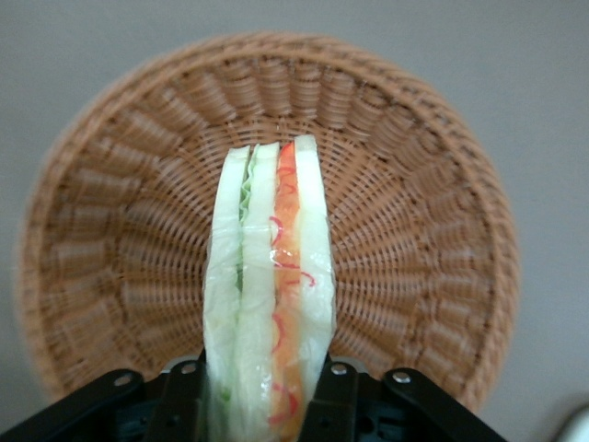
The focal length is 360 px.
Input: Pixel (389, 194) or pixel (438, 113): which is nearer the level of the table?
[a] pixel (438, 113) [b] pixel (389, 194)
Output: b
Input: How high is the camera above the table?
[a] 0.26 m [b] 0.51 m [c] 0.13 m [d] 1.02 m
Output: a
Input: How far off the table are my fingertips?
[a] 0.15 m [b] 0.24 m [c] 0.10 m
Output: c
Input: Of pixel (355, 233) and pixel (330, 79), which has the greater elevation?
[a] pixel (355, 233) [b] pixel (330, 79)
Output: b
